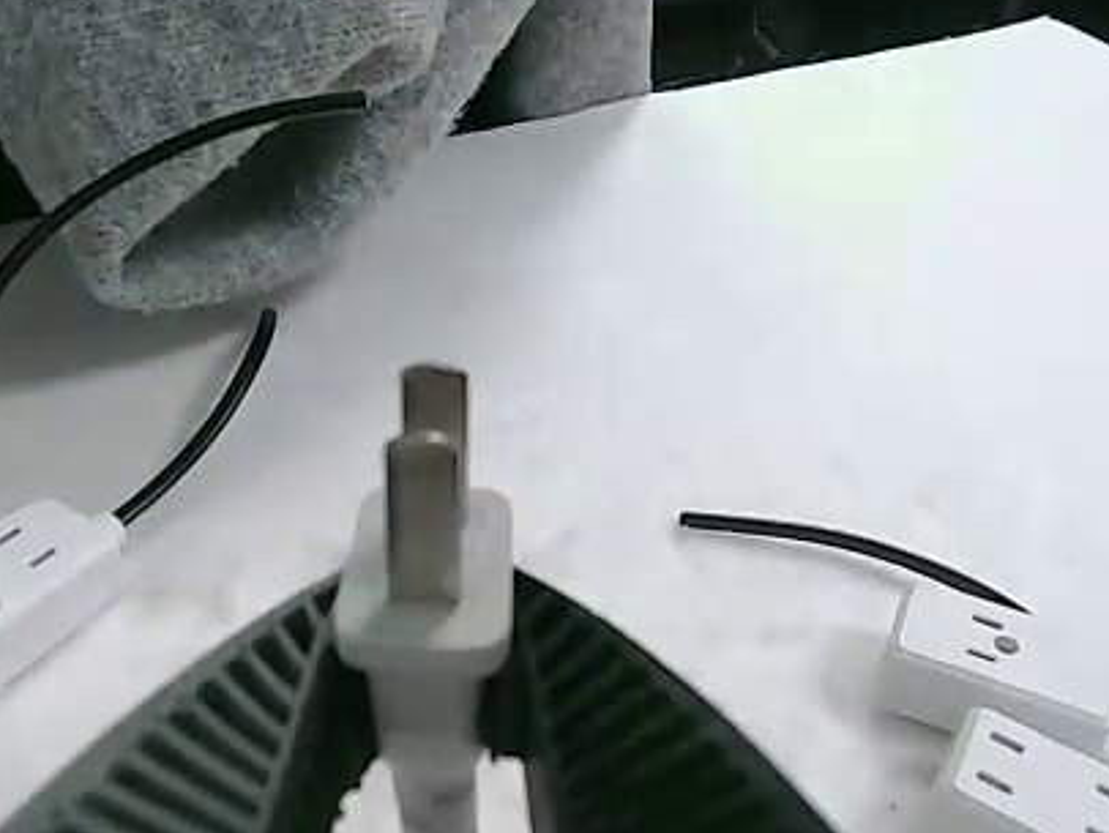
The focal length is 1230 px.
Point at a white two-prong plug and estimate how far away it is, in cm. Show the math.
Position in the image: (422, 569)
Opposite edges: (333, 627), (508, 635)
Span in pixels = √((508 - 333)² + (635 - 627)²) = 175 px
Actual span ≈ 1.6 cm
Depth = focal length × actual span / span in pixels = 1230 × 1.6 / 175 = 11.2 cm
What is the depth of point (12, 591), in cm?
28.5
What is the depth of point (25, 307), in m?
0.423
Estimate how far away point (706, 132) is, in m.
0.561
